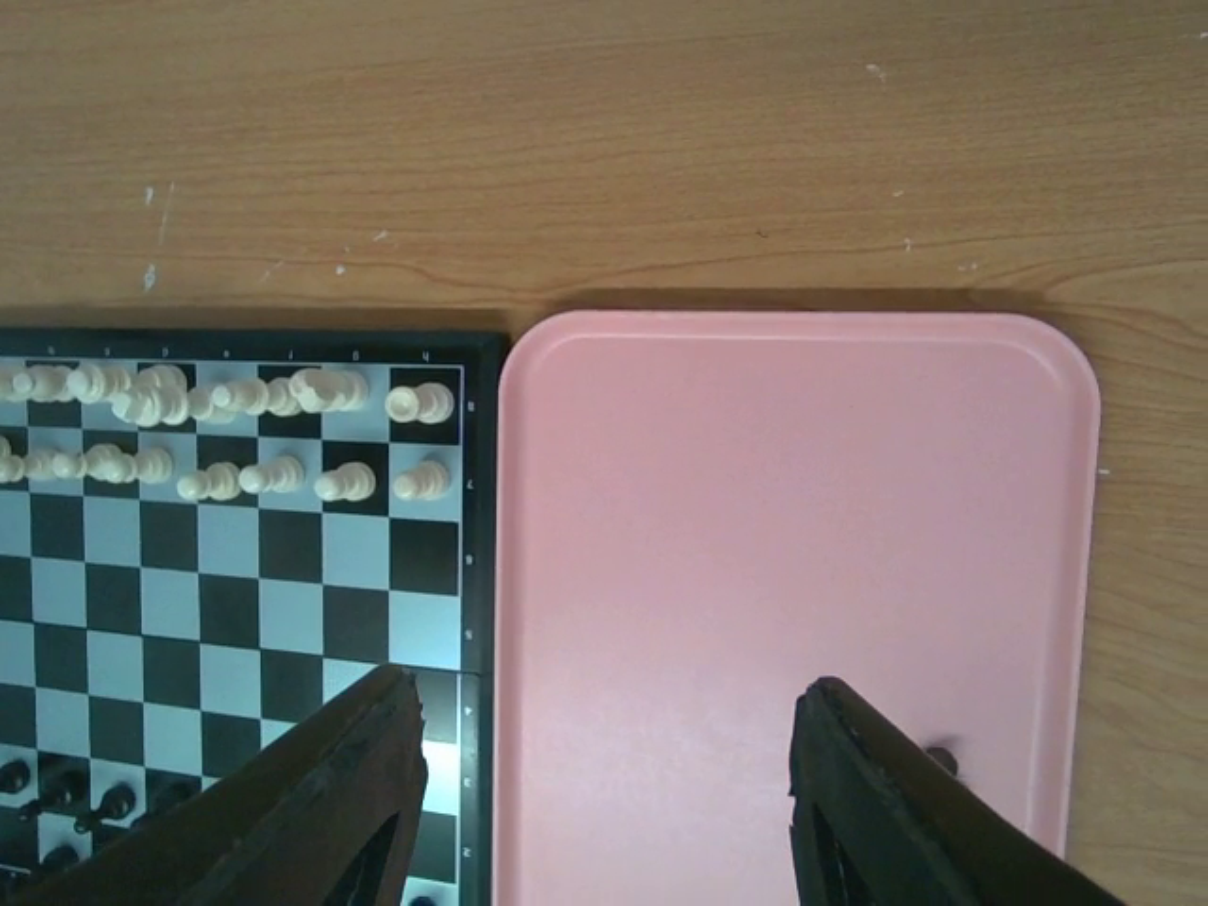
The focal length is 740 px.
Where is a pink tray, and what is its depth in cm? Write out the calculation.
Location: (752, 504)
Edge pixels: (498, 608), (1081, 612)
Span in the image = √((1081 − 498)² + (612 − 608)²) = 583 px
Real span ≈ 22.3 cm
Depth = focal length × real span / span in the image = 740 × 22.3 / 583 = 28.3 cm
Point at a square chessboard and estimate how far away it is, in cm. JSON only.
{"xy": [174, 631], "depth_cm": 33.8}
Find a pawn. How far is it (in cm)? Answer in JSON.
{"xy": [350, 482], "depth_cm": 30.0}
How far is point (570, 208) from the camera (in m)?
0.302
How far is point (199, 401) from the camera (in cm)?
30.8
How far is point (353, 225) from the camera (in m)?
0.322
